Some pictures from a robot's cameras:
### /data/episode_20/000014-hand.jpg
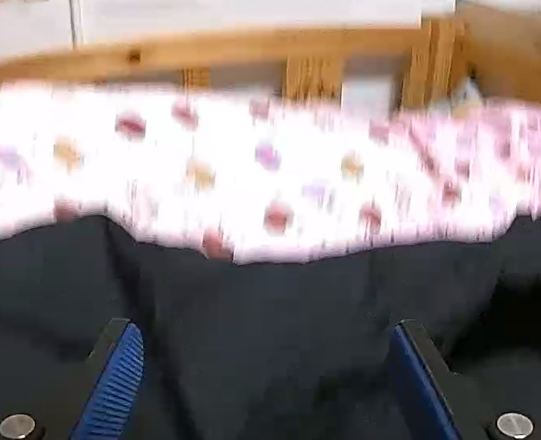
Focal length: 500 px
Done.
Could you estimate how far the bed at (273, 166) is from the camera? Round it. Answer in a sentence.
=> The camera is separated from the bed at (273, 166) by 33 cm.
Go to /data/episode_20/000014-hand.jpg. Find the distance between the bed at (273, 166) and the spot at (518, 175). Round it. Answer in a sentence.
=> A string stretched from the bed at (273, 166) to the spot at (518, 175) would measure 22 cm.
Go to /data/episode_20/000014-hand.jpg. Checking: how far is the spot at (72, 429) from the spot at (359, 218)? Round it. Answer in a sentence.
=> The spot at (359, 218) lies at a distance from the spot at (72, 429) of about 28 cm.
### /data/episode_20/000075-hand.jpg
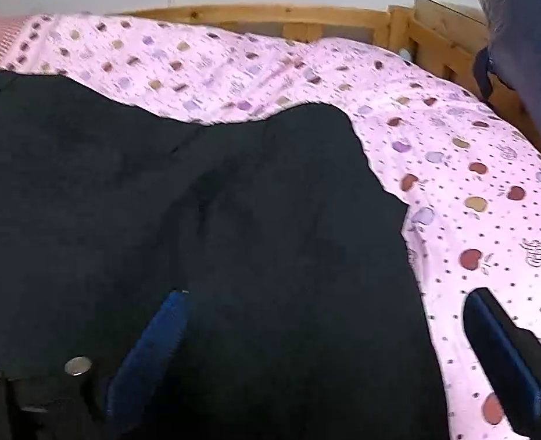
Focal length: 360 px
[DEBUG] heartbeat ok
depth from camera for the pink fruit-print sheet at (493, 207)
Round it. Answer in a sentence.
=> The depth of the pink fruit-print sheet at (493, 207) is 26 cm.
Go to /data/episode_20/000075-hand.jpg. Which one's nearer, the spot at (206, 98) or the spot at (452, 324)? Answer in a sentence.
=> Between the spot at (206, 98) and the spot at (452, 324), the one more in the foreground is the spot at (452, 324).
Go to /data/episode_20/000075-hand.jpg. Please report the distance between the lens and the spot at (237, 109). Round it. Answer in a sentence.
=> The depth of the spot at (237, 109) is 45 cm.
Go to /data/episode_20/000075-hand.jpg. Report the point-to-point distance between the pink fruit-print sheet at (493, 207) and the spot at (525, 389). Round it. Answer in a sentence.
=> The segment joining the pink fruit-print sheet at (493, 207) and the spot at (525, 389) has a length of 24 cm.
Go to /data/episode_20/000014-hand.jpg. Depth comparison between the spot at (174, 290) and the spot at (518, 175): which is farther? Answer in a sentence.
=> Out of the spot at (174, 290) and the spot at (518, 175), the one further from the camera is the spot at (518, 175).
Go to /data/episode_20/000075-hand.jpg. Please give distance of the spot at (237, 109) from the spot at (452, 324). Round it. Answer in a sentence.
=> The segment joining the spot at (237, 109) and the spot at (452, 324) has a length of 36 cm.
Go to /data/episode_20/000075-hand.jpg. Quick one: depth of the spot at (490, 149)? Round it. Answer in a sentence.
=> The spot at (490, 149) lies at roughly 31 cm from the camera.
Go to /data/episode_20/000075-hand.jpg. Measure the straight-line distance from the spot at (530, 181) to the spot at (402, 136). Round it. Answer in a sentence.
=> The spot at (530, 181) and the spot at (402, 136) are 14 cm apart.
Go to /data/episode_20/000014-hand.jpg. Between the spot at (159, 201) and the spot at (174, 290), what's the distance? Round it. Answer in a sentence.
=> The distance from the spot at (159, 201) to the spot at (174, 290) is 9 cm.
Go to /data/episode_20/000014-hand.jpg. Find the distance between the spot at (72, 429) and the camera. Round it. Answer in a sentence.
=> In camera coordinates, the spot at (72, 429) has a depth of 7 cm.
